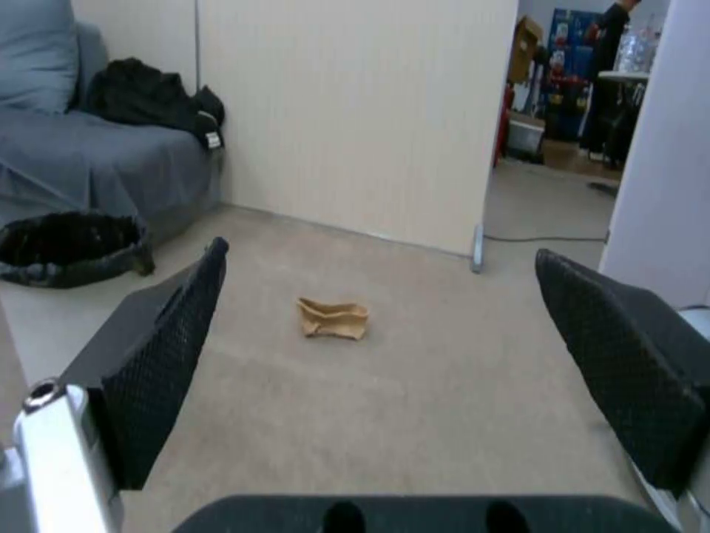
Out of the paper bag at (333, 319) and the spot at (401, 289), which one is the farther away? The spot at (401, 289).
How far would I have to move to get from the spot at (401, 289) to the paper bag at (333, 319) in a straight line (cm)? Approx. 36 centimetres.
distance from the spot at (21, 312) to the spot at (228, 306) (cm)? Approx. 51 centimetres.
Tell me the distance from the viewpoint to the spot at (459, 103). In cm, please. Approx. 146 centimetres.
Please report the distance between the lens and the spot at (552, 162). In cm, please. Approx. 421 centimetres.
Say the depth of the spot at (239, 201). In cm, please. Approx. 173 centimetres.
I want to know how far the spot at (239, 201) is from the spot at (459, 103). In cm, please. Approx. 104 centimetres.
